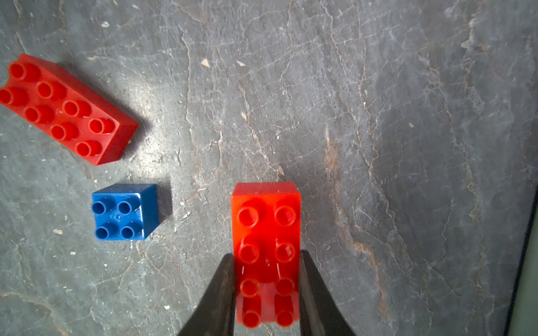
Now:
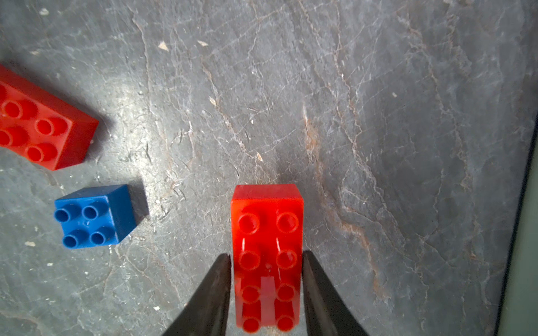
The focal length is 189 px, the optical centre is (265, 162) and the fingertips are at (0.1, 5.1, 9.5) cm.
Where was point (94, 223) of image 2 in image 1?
[125, 218]
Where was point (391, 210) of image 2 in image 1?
[401, 233]
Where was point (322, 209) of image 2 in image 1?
[335, 226]
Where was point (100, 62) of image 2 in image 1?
[147, 71]
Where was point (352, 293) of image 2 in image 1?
[357, 312]
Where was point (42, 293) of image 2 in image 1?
[61, 280]
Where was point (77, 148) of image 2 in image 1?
[117, 147]
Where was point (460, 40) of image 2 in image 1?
[474, 81]
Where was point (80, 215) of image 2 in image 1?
[114, 209]
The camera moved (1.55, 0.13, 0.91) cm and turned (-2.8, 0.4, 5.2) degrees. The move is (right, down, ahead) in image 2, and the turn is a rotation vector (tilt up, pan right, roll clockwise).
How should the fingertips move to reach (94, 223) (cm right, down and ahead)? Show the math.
In image 1: (125, 218)
Lens distortion: small
Without the rotation = (125, 218) rotated by (2.8, -0.4, -5.2) degrees = (130, 221)
Disparity in x = 130 - 94 = 36 px
Pixels from centre = 130 - 265 = -135 px
Depth = (focal length * move right - pixels from centre * move ahead) / disparity = (189 * 1.55 - (-135) * 0.91) / 36 = (292.95 - (-122.85)) / 36 = 415.8 / 36 = 11.6 cm
Right of the camera ≈ -10.5 cm
Down from the camera ≈ 3.5 cm
Offset = (right, down, depth) - fingertips = (-10.5, 3.5, 11.6) - (0.1, 5.1, 9.5) = (-10.6, -1.6, 2.1) cm
Between the fingers? no
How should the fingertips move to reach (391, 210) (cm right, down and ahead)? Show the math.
In image 1: (401, 233)
Lens distortion: small
Without the rotation = (401, 233) rotated by (2.8, -0.4, -5.2) degrees = (402, 210)
Disparity in x = 402 - 391 = 11 px
Pixels from centre = 402 - 265 = 137 px
Depth = (focal length * move right - pixels from centre * move ahead) / disparity = (189 * 1.55 - 137 * 0.91) / 11 = (292.95 - 124.67) / 11 = 168.28 / 11 = 15.3 cm
Right of the camera ≈ 10.3 cm
Down from the camera ≈ 3.6 cm
Offset = (right, down, depth) - fingertips = (10.3, 3.6, 15.3) - (0.1, 5.1, 9.5) = (10.2, -1.5, 5.8) cm
Between the fingers? no
